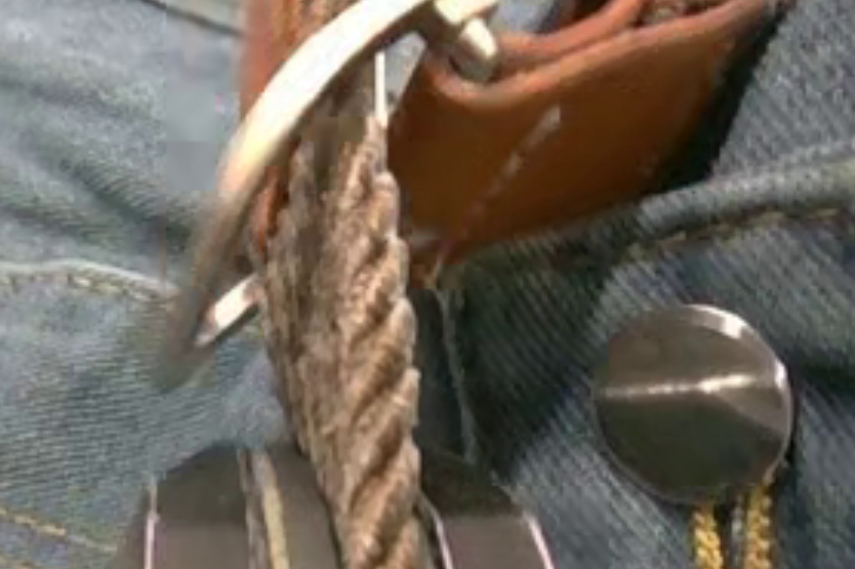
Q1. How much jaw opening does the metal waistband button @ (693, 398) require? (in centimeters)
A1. 1.5 cm

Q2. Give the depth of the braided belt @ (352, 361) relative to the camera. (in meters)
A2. 0.074 m

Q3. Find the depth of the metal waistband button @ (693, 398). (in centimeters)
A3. 9.5 cm

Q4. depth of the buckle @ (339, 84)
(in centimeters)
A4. 8.0 cm

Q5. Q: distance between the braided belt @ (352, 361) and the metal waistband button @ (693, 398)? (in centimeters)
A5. 3.5 cm

